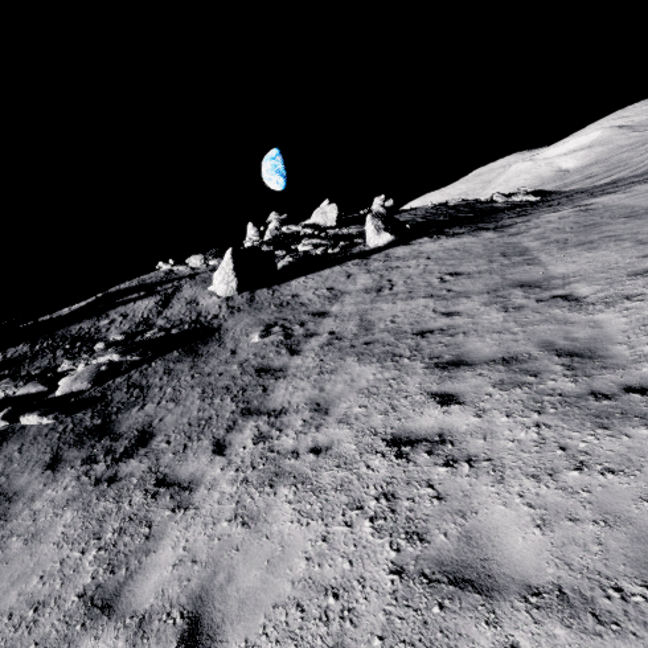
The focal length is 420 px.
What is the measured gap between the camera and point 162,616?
13.9 feet

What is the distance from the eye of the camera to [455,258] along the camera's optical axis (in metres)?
15.4

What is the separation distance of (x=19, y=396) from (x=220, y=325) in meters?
6.42

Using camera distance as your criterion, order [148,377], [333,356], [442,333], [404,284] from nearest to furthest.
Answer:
[442,333], [333,356], [148,377], [404,284]

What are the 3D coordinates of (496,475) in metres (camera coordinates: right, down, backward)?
(1.78, 1.57, -4.17)

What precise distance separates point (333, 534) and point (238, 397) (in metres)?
5.57

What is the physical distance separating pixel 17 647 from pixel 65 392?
30.1 ft

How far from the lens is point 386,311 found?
11.8m

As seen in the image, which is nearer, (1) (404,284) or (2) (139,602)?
(2) (139,602)

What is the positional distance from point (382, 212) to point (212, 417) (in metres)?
19.9

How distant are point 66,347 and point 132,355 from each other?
5128 mm

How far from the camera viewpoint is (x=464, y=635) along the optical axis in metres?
2.81

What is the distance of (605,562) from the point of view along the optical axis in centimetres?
288

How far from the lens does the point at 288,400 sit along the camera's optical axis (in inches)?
331

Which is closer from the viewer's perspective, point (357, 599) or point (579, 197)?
point (357, 599)

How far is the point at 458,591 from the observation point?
3142 mm

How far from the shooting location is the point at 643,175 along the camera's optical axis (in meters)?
22.8

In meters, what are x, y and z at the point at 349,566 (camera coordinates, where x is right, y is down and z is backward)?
(0.25, 2.31, -3.83)

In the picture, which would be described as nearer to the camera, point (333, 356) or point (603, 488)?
point (603, 488)

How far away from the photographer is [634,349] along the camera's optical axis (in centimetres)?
539

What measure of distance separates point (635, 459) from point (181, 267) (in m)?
25.4

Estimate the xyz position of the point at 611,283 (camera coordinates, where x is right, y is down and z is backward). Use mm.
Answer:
(5390, -736, -7746)

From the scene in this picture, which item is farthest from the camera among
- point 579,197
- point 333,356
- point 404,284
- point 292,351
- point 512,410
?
point 579,197
